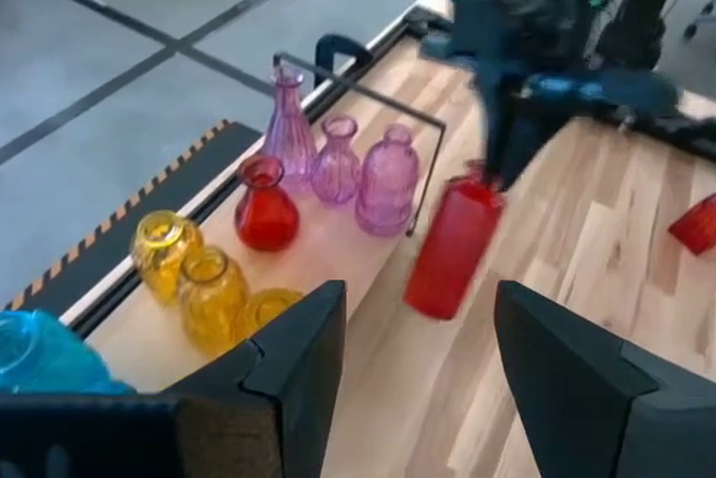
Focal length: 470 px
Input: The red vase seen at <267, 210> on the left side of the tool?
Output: yes
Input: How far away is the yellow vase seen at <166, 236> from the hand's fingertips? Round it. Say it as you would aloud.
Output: thirty-four centimetres
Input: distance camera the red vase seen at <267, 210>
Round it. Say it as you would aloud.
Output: forty-six centimetres
